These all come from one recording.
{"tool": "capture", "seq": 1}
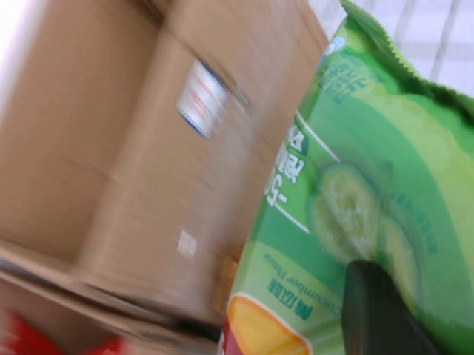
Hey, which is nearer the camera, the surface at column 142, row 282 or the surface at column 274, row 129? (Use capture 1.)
surface at column 142, row 282

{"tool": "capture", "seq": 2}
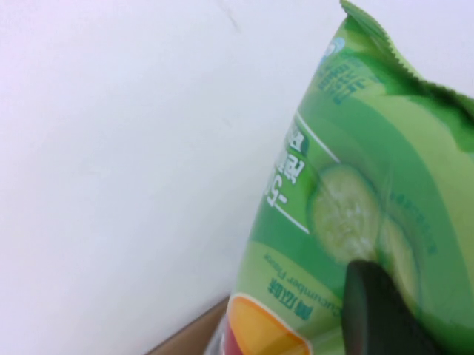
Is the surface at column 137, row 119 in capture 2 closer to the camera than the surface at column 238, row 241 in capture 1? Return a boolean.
True

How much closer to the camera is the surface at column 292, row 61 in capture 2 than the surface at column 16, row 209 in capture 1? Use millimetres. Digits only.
75

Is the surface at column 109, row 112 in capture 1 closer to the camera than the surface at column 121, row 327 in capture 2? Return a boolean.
False

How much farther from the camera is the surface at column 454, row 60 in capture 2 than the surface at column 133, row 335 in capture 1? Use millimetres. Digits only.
79

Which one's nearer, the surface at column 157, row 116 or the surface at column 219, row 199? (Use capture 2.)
surface at column 157, row 116

